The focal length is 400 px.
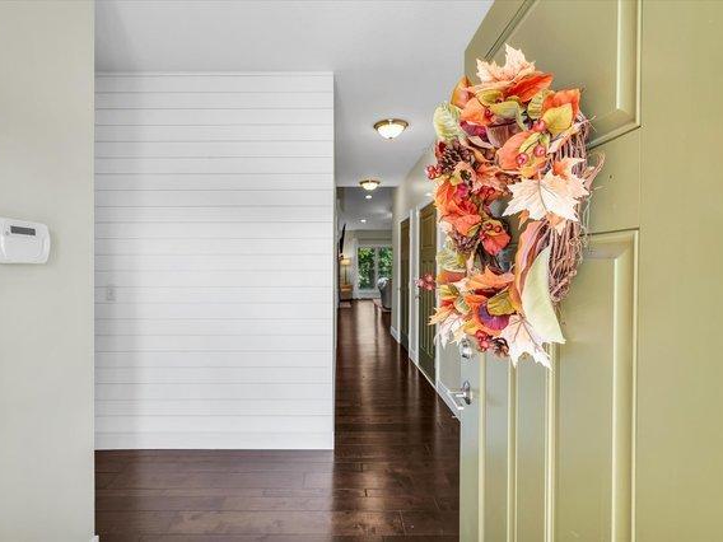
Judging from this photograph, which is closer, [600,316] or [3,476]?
[600,316]

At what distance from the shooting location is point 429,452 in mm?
2795

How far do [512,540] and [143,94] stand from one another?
3188 mm

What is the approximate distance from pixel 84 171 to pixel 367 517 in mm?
2044

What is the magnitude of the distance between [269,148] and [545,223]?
7.99 ft

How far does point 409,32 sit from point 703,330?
91.0 inches

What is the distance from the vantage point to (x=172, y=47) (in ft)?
7.97

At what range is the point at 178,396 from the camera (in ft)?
9.17

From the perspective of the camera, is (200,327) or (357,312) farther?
(357,312)

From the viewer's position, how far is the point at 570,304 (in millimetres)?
782

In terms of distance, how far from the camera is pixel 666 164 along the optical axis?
553 millimetres

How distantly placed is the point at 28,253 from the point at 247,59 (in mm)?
1934

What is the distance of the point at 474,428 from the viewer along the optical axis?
1.26 m

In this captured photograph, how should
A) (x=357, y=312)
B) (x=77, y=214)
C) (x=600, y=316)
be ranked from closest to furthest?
(x=600, y=316) → (x=77, y=214) → (x=357, y=312)

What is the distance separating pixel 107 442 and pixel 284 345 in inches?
55.6

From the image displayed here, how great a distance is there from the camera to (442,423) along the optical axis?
10.9 ft

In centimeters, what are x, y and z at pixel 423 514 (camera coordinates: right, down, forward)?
(32, 127, 209)

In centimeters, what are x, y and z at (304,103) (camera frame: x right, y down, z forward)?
(-40, -116, 277)

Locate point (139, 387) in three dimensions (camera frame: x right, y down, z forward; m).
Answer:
(-1.57, 0.82, 2.78)

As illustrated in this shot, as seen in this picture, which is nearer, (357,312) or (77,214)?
(77,214)

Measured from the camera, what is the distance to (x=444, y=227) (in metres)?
0.94

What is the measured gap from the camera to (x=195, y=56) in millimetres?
2530

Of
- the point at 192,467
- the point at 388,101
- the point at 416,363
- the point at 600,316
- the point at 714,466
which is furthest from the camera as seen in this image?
the point at 416,363
